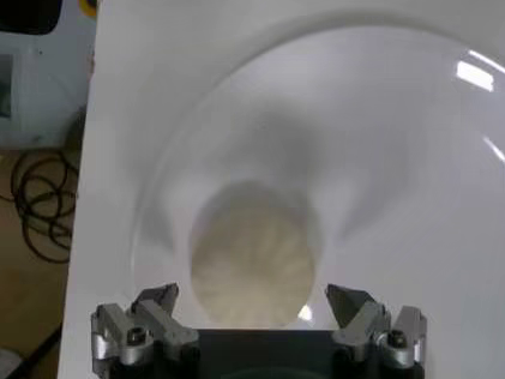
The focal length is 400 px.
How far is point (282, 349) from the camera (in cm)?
15.6
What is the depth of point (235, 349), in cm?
15.7
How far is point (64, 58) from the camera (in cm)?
80.4
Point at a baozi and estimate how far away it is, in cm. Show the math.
Location: (253, 257)
Endpoints: (193, 261), (315, 268)
Span in pixels = sqrt((315 - 193)**2 + (268 - 261)**2) = 122 px
Actual span ~ 7.7 cm
Distance from the camera = focal length * actual span / span in pixels = 400 * 7.7 / 122 = 25.2 cm
